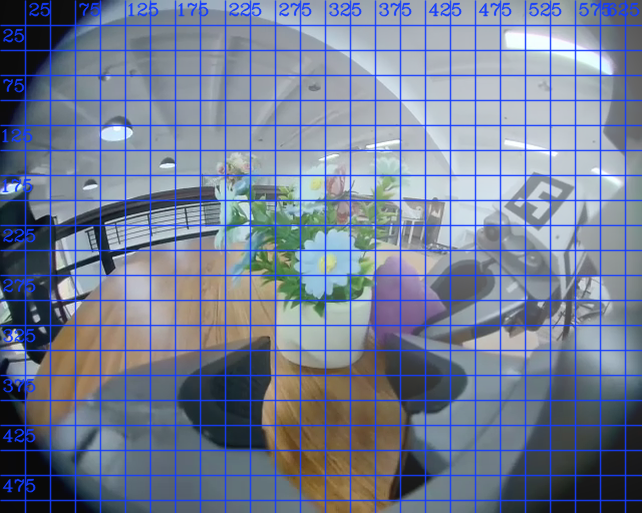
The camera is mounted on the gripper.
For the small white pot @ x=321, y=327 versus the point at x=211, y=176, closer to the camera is the small white pot @ x=321, y=327.
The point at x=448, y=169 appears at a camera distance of 259.3 centimetres.
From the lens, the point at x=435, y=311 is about 11.1 centimetres away.
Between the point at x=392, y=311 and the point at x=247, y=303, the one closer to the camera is the point at x=392, y=311.
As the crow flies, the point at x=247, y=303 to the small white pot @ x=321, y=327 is 16.4 centimetres.
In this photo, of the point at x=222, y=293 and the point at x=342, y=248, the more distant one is the point at x=222, y=293.
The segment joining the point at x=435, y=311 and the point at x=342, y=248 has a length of 10.2 centimetres.
